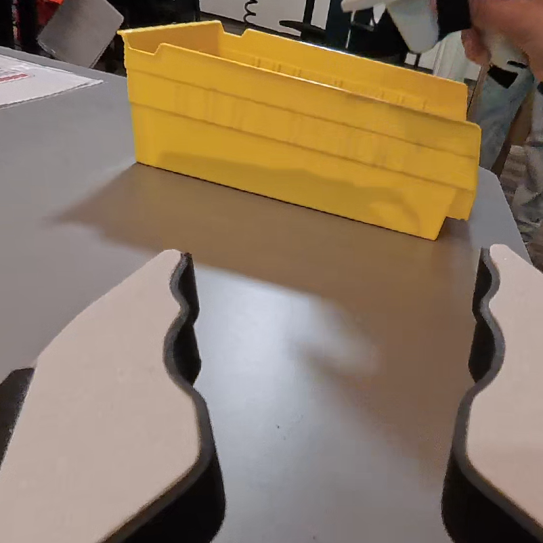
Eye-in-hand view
[request] So how much further back is the spot at pixel [273, 397] than the spot at pixel [187, 357], then, in cm? Roughly is fine. Answer in JSON.
[reply] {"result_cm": 15}
[request] which one closer to camera, the spot at pixel [288, 118] or the spot at pixel [313, 492]? Answer in JSON.
[reply] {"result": "spot at pixel [313, 492]"}
[request] distance from camera to the spot at pixel [489, 44], in cm? Roughly is fine. Answer in JSON.
[reply] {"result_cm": 41}
[request] Say how far the spot at pixel [502, 111] is from the spot at pixel [187, 357]. In cm, please. Roughly is fine. Answer in JSON.
[reply] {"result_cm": 204}
[request] Please tell me the depth of the spot at pixel [502, 111] as seen from the camera. In cm, please. Roughly is fine. Answer in JSON.
[reply] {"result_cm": 187}
[request] Now find how far the spot at pixel [489, 44] is from the spot at pixel [288, 118]. In cm, please. Roughly is fine. Answer in JSON.
[reply] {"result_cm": 17}
